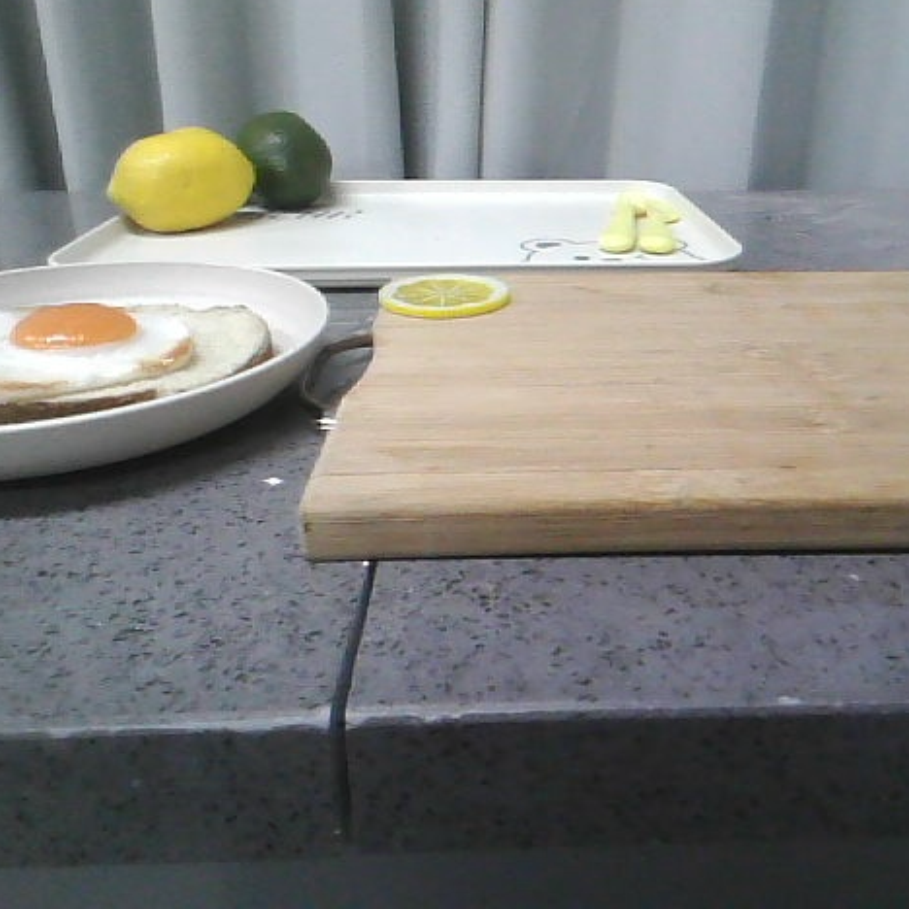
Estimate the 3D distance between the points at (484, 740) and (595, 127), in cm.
71.5
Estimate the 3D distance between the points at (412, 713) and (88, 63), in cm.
75.2
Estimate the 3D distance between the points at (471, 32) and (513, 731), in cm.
66.4
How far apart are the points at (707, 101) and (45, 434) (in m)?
0.650
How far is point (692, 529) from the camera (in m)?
0.258
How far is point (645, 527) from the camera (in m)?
0.257
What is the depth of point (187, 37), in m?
0.739
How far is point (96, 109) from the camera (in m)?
0.781
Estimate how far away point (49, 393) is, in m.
0.315
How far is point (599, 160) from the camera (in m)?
0.847
